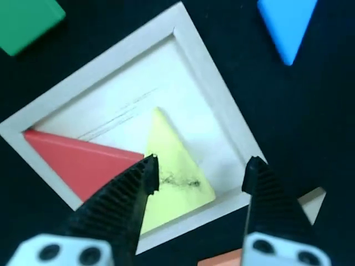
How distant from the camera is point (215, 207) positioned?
0.580ft

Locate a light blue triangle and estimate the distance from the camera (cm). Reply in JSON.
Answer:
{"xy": [285, 22], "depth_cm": 12.5}

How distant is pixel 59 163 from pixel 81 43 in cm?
7.4

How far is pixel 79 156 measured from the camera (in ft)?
0.51

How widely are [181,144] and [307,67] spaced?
3.29 inches

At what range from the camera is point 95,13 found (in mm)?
127

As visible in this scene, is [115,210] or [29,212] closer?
[115,210]

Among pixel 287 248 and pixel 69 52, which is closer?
pixel 287 248

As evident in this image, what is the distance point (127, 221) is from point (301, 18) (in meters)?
0.12

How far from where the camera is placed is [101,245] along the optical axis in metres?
0.07

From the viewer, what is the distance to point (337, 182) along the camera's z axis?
0.562 ft

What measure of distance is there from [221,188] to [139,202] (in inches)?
3.19

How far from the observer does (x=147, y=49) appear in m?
0.13

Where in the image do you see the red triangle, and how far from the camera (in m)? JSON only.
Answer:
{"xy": [77, 160], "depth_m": 0.156}

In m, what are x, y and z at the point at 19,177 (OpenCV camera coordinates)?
(-0.100, 0.031, 0.164)

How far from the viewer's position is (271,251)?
74mm

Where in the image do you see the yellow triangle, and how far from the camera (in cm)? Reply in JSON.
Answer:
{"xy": [174, 177], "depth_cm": 16.4}

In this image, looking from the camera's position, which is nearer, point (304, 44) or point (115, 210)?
point (115, 210)

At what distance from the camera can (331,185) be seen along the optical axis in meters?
0.17

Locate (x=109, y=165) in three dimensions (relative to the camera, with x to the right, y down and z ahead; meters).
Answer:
(-0.040, 0.023, 0.158)

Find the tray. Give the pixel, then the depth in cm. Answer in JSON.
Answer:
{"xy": [208, 74], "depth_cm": 13.9}
